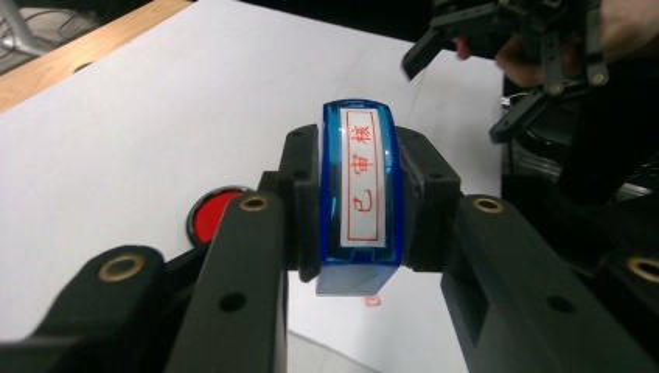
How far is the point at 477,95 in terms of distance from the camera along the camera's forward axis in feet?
1.437

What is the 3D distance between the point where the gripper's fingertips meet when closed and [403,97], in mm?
341

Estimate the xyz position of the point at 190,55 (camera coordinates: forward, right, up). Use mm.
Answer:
(445, -185, 175)

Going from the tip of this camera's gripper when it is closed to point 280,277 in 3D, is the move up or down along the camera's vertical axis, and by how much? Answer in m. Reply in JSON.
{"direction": "down", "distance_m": 0.021}

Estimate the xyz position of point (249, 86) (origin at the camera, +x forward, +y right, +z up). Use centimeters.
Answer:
(41.0, -9.7, 12.2)

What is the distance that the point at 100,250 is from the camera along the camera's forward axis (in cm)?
25.4

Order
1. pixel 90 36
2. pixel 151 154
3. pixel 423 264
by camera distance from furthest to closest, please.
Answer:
pixel 90 36 → pixel 151 154 → pixel 423 264

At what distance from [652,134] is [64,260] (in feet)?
1.821

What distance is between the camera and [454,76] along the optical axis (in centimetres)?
46.4

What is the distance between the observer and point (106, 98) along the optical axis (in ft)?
1.225

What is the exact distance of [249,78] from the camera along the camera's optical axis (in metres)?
0.420

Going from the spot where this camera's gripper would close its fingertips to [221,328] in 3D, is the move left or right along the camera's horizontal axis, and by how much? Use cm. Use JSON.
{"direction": "left", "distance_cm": 2.1}

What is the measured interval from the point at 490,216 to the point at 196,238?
0.743ft

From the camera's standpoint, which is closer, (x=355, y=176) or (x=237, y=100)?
(x=355, y=176)

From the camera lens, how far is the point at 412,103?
413 millimetres

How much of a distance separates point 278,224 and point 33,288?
25.8 centimetres

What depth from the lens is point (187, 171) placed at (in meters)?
0.312

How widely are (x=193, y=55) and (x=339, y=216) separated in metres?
0.437

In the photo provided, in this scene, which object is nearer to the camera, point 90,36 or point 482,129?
point 482,129

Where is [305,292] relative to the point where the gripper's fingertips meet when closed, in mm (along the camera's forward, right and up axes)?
(137, -22, -82)

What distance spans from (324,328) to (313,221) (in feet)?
0.543

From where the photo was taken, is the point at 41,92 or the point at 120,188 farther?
the point at 41,92

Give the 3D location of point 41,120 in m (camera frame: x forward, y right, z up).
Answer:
(0.341, -0.294, 0.068)

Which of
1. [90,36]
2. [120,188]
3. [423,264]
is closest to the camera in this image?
[423,264]

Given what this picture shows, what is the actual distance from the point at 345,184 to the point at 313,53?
0.422 meters

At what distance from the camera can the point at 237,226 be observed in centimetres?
7.2

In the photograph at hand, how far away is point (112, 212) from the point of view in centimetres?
27.7
